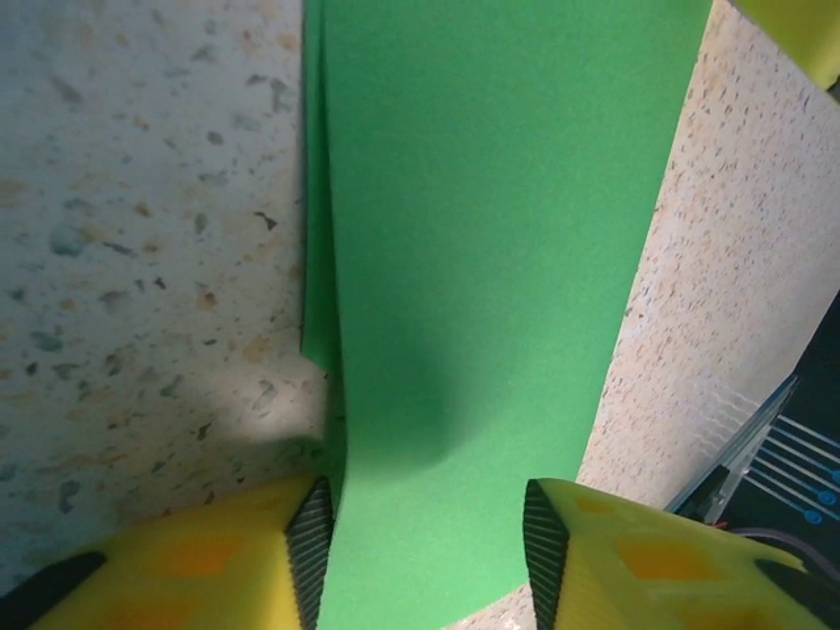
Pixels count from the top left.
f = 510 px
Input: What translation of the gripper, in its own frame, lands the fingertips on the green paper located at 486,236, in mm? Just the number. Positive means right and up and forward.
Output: 11, 42, 24
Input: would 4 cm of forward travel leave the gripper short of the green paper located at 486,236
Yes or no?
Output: no
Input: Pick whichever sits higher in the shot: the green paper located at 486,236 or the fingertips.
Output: the green paper located at 486,236
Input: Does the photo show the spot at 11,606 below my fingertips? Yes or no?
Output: yes
